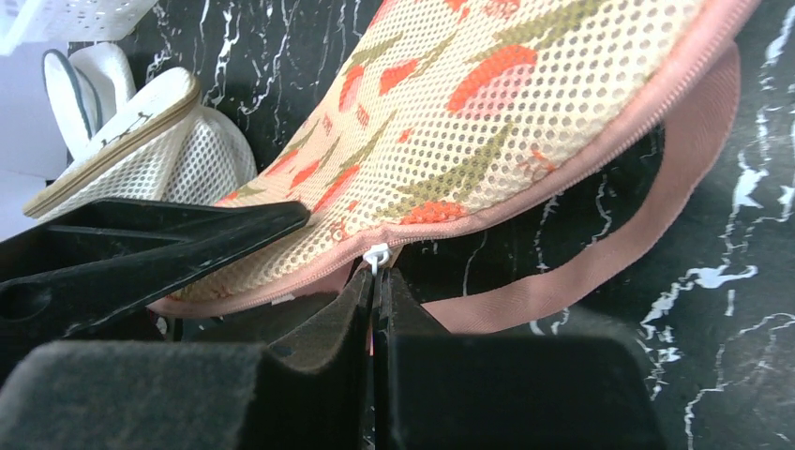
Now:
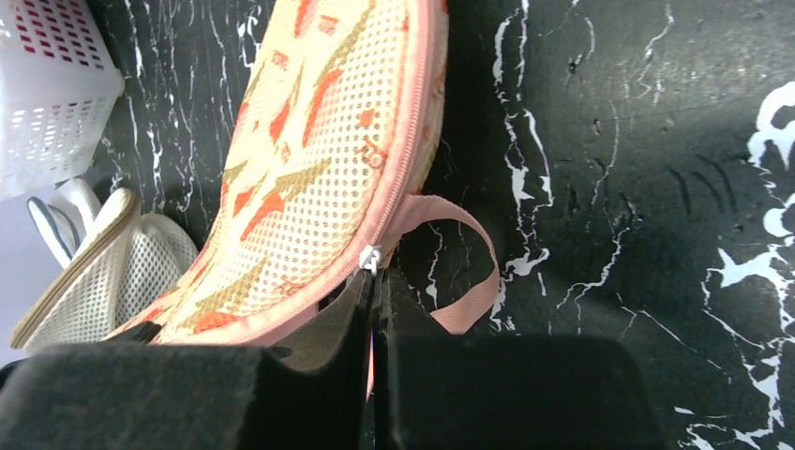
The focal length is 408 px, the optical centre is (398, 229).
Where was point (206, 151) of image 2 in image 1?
[303, 53]
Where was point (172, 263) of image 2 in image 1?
[231, 169]
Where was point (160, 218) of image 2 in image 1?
[219, 115]
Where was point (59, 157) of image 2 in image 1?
[101, 14]
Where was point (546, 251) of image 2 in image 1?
[752, 269]
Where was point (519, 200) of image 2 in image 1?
[739, 205]
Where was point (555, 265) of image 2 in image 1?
[758, 287]
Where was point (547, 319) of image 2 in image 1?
[720, 341]
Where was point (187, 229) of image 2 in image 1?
[246, 135]
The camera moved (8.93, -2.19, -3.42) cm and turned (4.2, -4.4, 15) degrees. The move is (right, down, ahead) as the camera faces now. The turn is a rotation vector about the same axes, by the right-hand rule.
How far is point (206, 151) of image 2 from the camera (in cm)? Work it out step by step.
Same point in image 1: (303, 53)
Lens distortion: small
Corrected for the turn = (303, 53) rotated by (-4.2, 4.4, -15) degrees = (301, 115)
Shift in x = 301 - 206 = 95 px
Pixels from centre = 301 - 398 = -97 px
Depth = (focal length * move right - pixels from centre * move ahead) / shift = (408 * 8.93 - (-97) * (-3.42)) / 95 = (3643.44 - 331.74) / 95 = 3311.7 / 95 = 34.9 cm
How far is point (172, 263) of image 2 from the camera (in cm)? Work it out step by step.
Same point in image 1: (231, 169)
Lens distortion: small
Corrected for the turn = (231, 169) rotated by (-4.2, 4.4, -15) degrees = (261, 240)
Shift in x = 261 - 172 = 89 px
Pixels from centre = 261 - 398 = -137 px
Depth = (focal length * move right - pixels from centre * move ahead) / shift = (408 * 8.93 - (-137) * (-3.42)) / 89 = (3643.44 - 468.54) / 89 = 3174.9 / 89 = 35.7 cm
